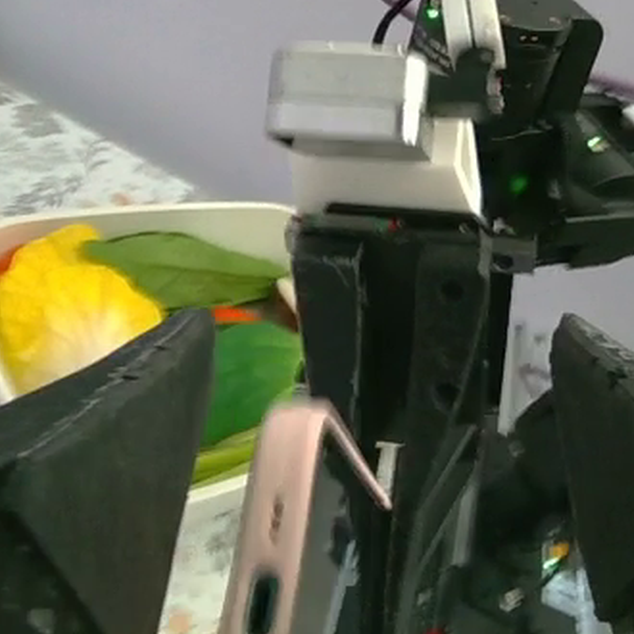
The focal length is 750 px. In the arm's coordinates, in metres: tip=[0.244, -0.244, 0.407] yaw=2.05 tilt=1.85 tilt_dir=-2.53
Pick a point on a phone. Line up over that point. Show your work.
Phone: pixel (275, 629)
Spot straight below the gripper: below the image
Offset right in the image: about -0.005 m
Offset up in the image: about -0.048 m, ignoring height (the point only appears above the landing spot because of the viewpoint)
Image right, in the arm's axes = (cos(yaw), sin(yaw)) = (cos(2.05), sin(2.05)) = (-0.461, 0.887)
Image up, in the arm's axes = (-sin(yaw), cos(yaw)) = (-0.887, -0.461)
Move = offset right * image right + offset up * image up = -0.005 * (-0.461, 0.887) + (-0.048) * (-0.887, -0.461) = (0.045, 0.018) m
Goal = tip + move = (0.244, -0.244) + (0.045, 0.018) = (0.289, -0.226) m
Length of the move = sqrt(0.045^2 + 0.018^2) = 0.048 m
Lined up to begin with (within 0.02 m)? 0.048 >= 0.02, so no
